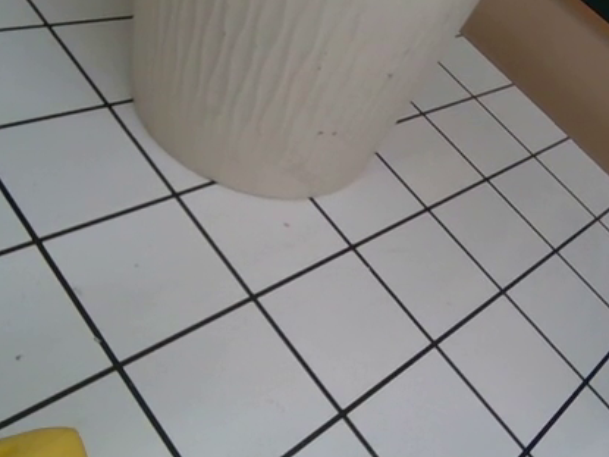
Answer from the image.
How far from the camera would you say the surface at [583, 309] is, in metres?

0.509m

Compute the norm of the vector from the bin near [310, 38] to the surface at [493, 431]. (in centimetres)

29.2cm

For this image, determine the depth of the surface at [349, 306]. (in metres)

0.428m

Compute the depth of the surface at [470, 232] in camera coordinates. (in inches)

20.6in

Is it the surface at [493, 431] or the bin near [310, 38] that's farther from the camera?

the surface at [493, 431]

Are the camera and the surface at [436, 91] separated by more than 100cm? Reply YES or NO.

NO

